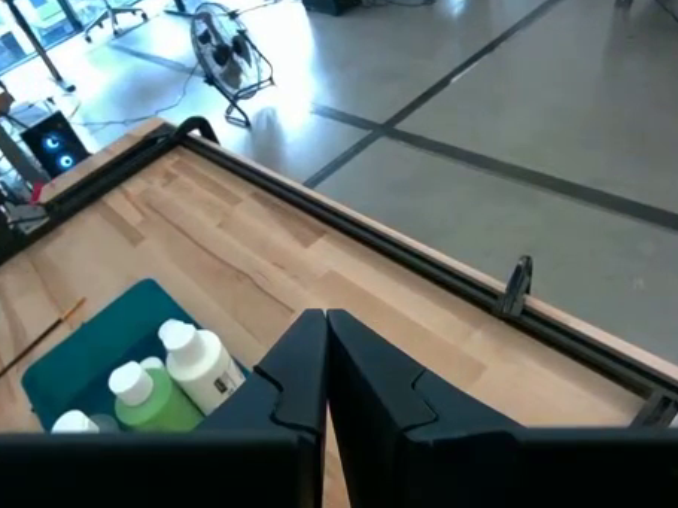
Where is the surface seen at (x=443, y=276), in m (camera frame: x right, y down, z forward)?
(0.114, 0.025, 0.556)

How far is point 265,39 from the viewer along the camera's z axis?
3.583 metres

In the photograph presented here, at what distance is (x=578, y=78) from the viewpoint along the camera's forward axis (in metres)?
2.300

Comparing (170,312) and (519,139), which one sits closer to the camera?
(170,312)

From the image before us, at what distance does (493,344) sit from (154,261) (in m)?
0.483

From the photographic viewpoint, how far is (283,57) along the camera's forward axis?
325.5cm

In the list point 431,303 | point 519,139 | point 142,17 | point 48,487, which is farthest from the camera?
point 142,17

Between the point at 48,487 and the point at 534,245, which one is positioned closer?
the point at 48,487

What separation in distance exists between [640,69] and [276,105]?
1761 mm

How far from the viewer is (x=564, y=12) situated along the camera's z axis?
2.744m

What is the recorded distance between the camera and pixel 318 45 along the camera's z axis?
324.6cm

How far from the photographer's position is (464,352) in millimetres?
498

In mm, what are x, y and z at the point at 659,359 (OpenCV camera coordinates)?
(275, 91, 447)

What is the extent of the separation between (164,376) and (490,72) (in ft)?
8.237

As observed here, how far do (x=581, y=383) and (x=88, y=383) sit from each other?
0.522 m

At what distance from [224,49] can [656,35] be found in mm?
2111

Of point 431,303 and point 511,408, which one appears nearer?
point 511,408

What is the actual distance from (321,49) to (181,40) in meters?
1.502

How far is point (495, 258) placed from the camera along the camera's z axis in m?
1.674

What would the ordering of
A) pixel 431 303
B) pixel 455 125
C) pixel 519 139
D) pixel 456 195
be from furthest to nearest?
pixel 455 125, pixel 519 139, pixel 456 195, pixel 431 303

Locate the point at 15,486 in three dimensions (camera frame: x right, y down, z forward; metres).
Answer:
(-0.023, 0.016, 0.032)

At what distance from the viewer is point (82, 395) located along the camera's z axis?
54.6 centimetres

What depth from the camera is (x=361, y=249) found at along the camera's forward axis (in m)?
0.629
